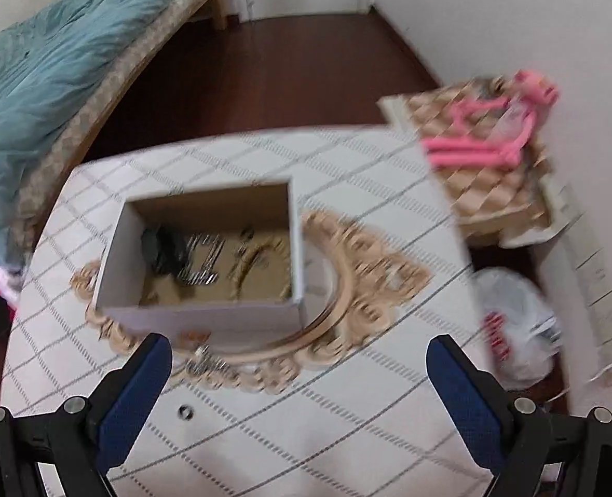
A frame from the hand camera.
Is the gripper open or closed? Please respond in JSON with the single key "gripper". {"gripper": "open"}
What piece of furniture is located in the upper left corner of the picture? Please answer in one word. Bed
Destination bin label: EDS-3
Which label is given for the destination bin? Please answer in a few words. EDS-3
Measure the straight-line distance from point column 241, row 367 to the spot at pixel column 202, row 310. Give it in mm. 76 mm
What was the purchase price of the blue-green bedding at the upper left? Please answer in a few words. Cannot be determined from the photo.
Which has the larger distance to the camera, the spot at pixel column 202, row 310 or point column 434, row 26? Point column 434, row 26
